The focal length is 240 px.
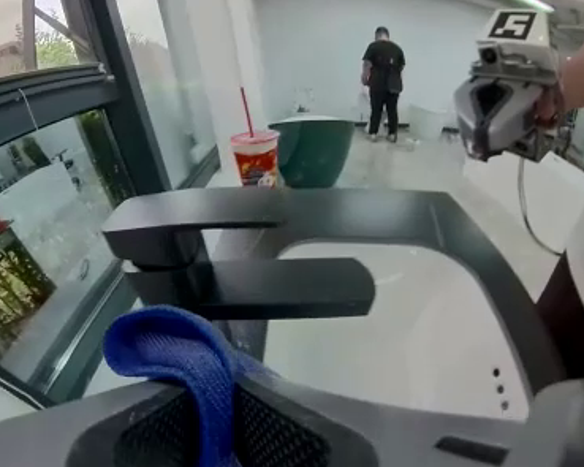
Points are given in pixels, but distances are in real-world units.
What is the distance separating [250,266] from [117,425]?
121 mm

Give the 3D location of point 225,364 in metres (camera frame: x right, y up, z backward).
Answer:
(-0.025, -0.054, -0.087)

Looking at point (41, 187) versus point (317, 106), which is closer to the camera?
point (41, 187)

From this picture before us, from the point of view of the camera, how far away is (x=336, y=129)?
5.802 ft

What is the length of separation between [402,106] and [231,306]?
492.7 cm

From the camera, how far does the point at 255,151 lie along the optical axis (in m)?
0.40

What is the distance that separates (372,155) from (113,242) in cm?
329.4

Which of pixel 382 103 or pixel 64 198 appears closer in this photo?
pixel 64 198

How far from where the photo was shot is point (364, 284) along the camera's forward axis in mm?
148

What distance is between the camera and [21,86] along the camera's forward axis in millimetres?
237

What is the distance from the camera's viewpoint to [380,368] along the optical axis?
0.24 m

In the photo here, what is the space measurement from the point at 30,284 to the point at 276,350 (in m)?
0.70

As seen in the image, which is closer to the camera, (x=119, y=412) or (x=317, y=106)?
(x=119, y=412)

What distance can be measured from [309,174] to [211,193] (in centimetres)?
207.1

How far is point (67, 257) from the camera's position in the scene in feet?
1.71

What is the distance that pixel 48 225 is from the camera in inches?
17.89

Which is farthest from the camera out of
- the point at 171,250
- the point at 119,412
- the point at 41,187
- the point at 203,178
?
the point at 203,178

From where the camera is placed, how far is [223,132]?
144.3 cm

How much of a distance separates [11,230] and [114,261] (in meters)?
0.42

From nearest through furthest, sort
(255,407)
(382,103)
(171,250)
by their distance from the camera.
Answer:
(255,407)
(171,250)
(382,103)

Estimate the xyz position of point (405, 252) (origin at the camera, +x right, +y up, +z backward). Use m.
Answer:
(0.179, -0.027, -0.382)

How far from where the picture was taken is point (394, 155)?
10.180 feet

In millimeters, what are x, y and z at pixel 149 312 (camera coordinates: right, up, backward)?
(-58, -33, -84)
